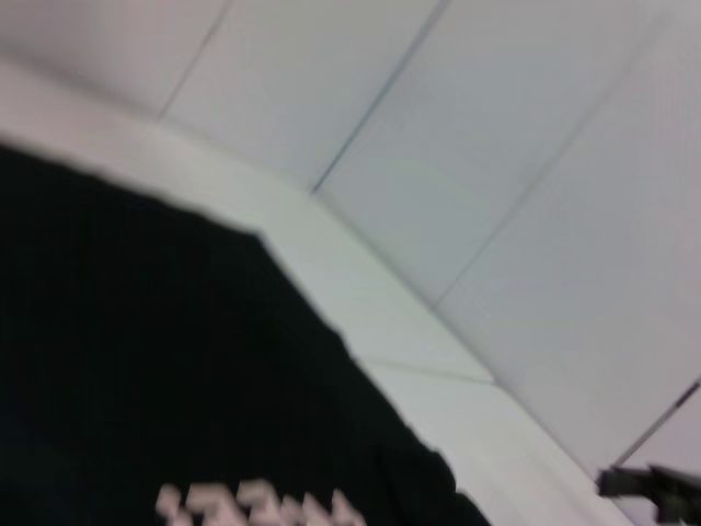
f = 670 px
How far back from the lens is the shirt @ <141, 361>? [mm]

That's 478 millimetres.

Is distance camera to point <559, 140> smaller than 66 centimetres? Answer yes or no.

no

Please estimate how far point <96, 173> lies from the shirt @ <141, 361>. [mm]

Around 318 millimetres, point to point.

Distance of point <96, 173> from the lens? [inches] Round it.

It's roughly 28 inches from the lens.

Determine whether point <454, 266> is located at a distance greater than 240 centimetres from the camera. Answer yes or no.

no

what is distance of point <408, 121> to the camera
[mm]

It's 1278 millimetres away.

